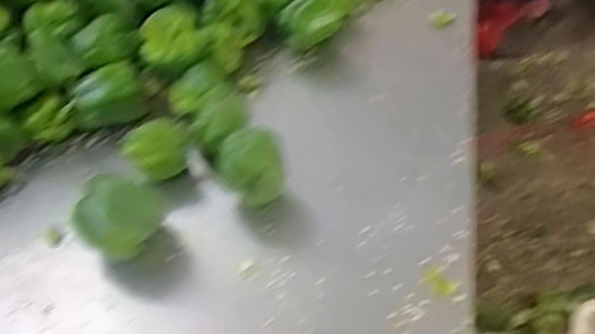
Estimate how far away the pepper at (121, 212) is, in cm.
71.0
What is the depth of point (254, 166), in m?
0.719
